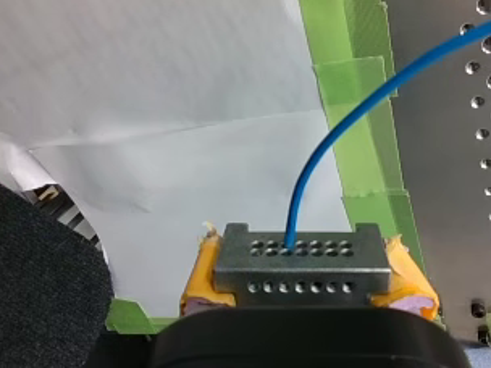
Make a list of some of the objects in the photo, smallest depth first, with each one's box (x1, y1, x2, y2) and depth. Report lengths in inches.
green tape: [315, 56, 404, 197], 11.8 in
green tape: [342, 190, 423, 266], 12.6 in
green tape: [150, 318, 178, 332], 19.5 in
green tape: [107, 299, 157, 334], 19.8 in

